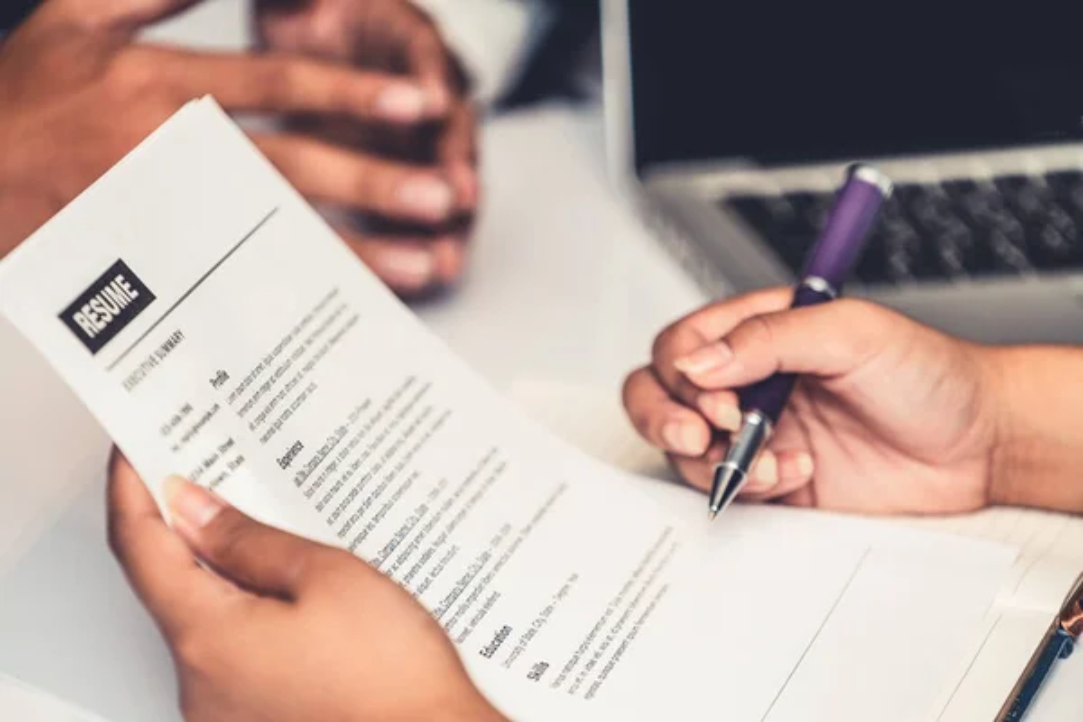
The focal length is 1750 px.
How long is the purple pen at (809, 291) please in m? Round it. -> ~0.13 m
How far into the scene is the purple pen at (809, 291), counting from the camera in m? Round it. -> ~0.59 m
